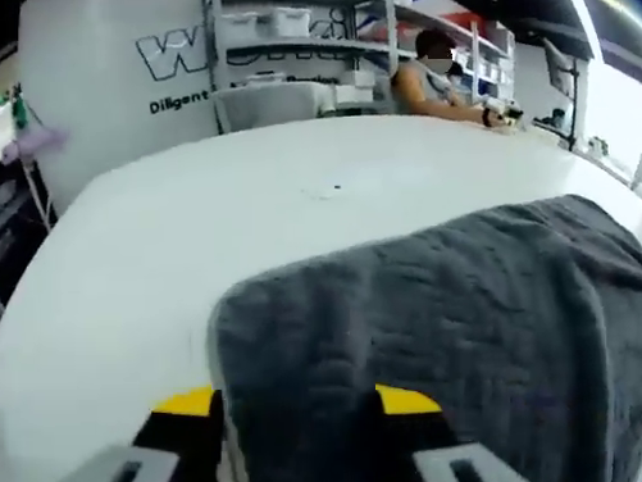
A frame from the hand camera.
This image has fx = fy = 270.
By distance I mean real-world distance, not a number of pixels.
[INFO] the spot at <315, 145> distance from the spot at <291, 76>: 227.5 cm
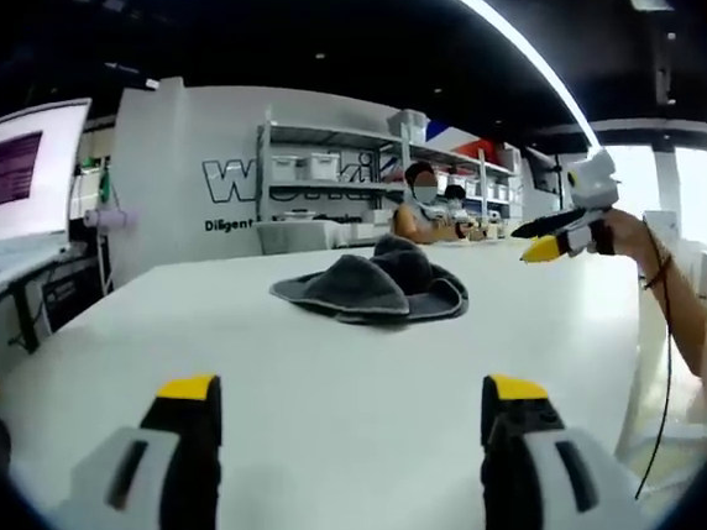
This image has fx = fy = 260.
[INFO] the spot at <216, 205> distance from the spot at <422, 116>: 261.6 cm
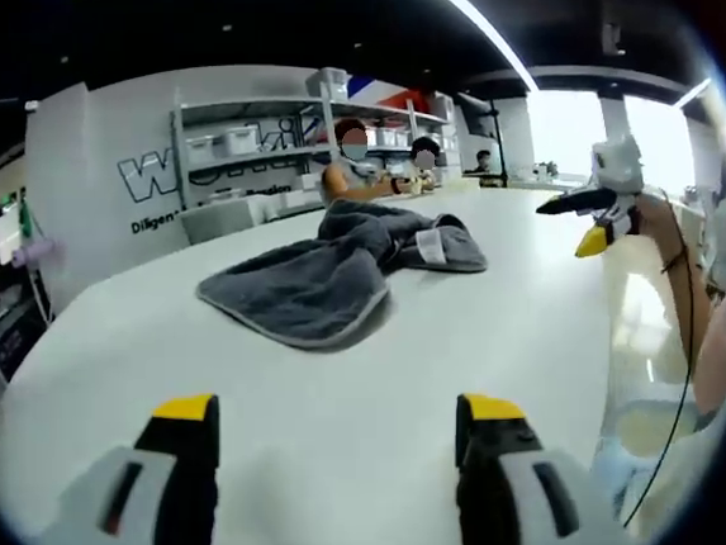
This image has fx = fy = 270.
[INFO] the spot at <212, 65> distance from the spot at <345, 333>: 334.8 cm
